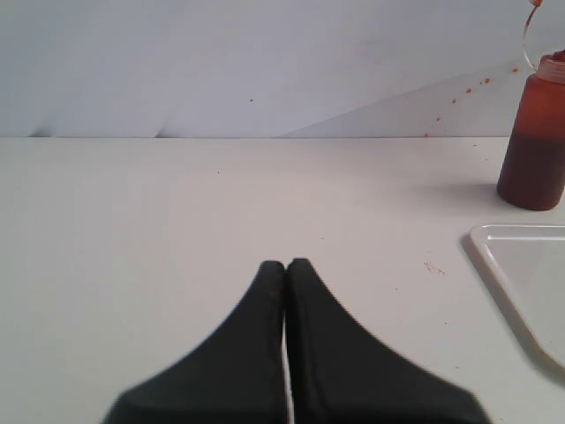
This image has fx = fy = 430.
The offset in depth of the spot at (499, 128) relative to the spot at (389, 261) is 27 centimetres.
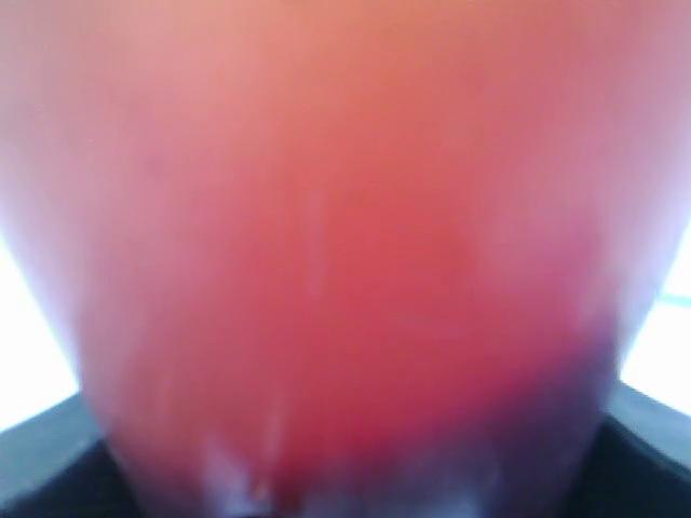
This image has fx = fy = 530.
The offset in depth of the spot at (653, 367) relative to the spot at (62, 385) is -11 centimetres.
